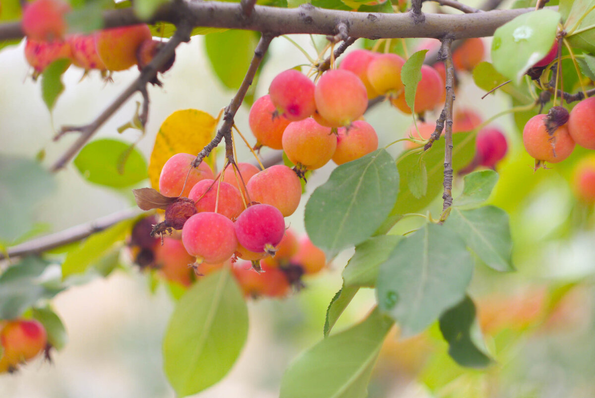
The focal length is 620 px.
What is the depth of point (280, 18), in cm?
27.5
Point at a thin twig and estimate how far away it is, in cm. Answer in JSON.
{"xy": [448, 122], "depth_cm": 28.8}
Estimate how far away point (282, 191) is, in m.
0.30
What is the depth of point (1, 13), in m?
0.28
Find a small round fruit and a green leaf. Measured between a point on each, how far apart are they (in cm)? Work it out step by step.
Small round fruit: pixel (340, 97), depth ≈ 26.3 cm
Green leaf: pixel (423, 277), depth ≈ 23.5 cm
Gap in the image plane ≈ 7.8 cm
Depth gap = 26.3 − 23.5 = 2.8 cm
Straight-line distance = √(gap in the image plane² + depth gap²) = √(7.8² + 2.8²) = 8.3 cm
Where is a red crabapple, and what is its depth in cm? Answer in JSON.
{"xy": [121, 45], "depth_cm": 29.9}
